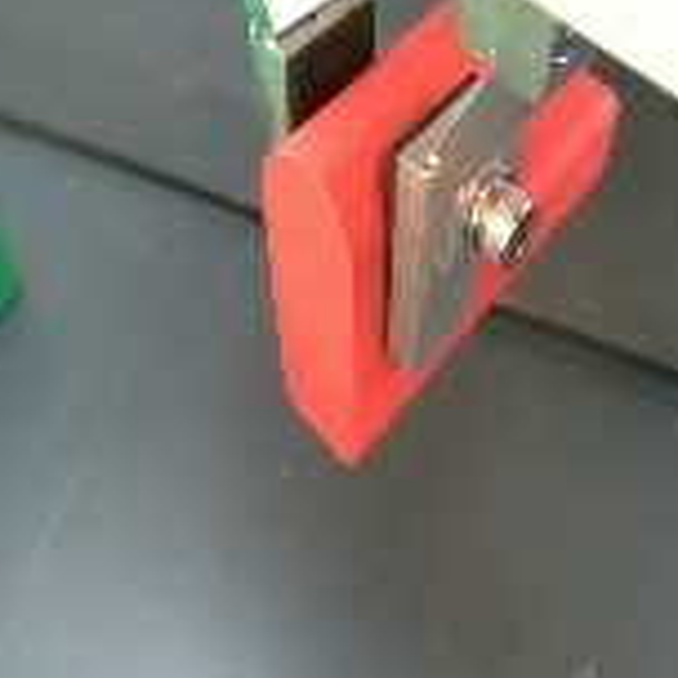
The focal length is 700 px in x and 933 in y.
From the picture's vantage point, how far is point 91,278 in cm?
31.4

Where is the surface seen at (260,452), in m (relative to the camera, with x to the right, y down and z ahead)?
(-0.031, 0.034, 0.276)

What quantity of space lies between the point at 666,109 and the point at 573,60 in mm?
210

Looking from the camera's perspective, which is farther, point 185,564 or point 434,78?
point 185,564

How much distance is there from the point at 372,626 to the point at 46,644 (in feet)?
0.374

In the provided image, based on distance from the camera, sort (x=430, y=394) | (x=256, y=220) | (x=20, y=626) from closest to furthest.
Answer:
(x=20, y=626) → (x=430, y=394) → (x=256, y=220)

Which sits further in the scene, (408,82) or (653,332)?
(653,332)

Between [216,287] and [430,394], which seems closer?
[430,394]

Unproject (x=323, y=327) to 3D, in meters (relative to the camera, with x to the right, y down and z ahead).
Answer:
(-0.003, -0.001, 0.140)

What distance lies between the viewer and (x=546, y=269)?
11.81 inches

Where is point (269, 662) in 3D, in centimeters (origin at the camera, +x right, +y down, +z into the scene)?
(-2.4, 8.4, 23.6)

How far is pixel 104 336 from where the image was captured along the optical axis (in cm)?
29.9

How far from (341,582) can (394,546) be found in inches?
0.90

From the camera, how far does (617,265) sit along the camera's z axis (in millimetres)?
293

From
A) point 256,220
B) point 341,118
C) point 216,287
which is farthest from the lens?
point 256,220

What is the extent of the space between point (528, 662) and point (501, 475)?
0.057m

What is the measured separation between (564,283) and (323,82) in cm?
19.1

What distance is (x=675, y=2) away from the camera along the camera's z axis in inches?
2.61

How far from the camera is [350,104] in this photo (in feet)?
0.406

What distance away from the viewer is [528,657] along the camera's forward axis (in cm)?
24.1

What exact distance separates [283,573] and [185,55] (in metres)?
0.185

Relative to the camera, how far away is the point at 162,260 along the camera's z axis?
1.051 ft

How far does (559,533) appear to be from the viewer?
26.4 centimetres
